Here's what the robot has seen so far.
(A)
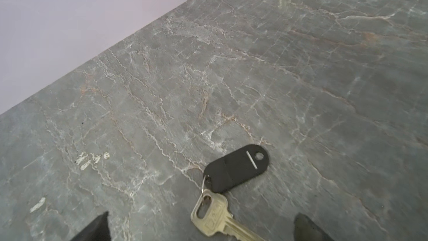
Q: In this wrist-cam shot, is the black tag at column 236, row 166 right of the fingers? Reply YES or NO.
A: YES
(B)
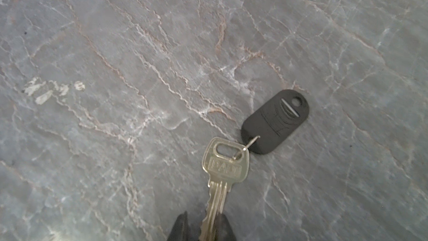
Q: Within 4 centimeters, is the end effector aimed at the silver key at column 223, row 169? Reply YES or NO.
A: YES
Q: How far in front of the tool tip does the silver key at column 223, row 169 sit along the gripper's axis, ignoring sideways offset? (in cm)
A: Approx. 2.2 centimeters
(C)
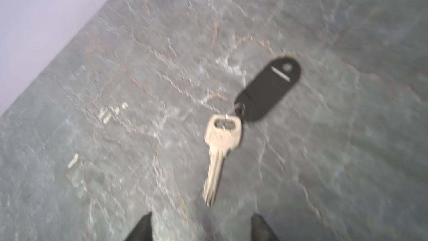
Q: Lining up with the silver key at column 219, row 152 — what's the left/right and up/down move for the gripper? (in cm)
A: Right: 1.3 centimeters / up: 1.1 centimeters
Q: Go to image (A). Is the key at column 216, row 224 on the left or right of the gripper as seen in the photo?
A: Right
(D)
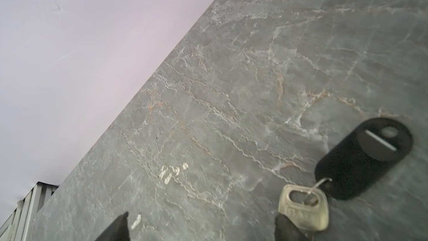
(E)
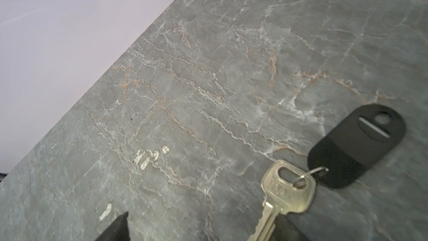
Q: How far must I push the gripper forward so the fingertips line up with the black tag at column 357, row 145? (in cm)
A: Approx. 1.7 centimeters
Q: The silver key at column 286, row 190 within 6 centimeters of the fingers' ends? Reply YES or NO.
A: YES
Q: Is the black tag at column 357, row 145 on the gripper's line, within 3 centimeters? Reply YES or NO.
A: NO
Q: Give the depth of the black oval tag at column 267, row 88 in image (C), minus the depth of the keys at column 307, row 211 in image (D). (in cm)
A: 2.1 centimeters
